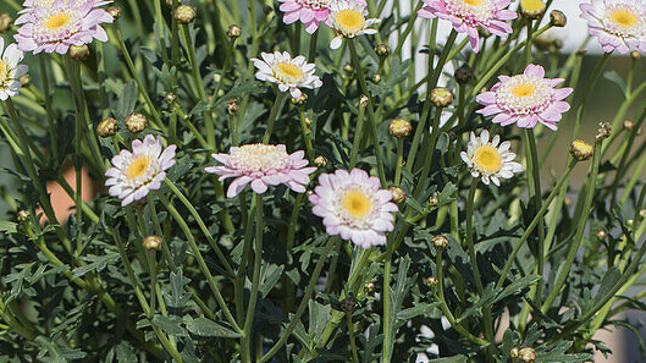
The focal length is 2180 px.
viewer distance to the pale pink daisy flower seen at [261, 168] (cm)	64.1
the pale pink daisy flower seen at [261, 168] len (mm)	32
